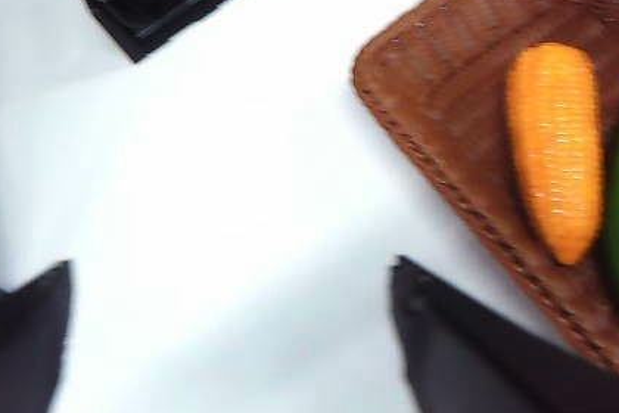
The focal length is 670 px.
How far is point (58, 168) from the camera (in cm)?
60.6
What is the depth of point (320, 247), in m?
0.479
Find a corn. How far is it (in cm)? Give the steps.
Position in the image: (553, 106)
Edge pixels: (549, 43), (563, 263)
Size in pixels = √((563 − 549)² + (263 − 43)²) = 220 px
Actual size ≈ 13.5 cm
Distance = focal length × actual size ÷ size in pixels = 670 × 13.5 ÷ 220 = 41.1 cm
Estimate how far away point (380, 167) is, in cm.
49.0
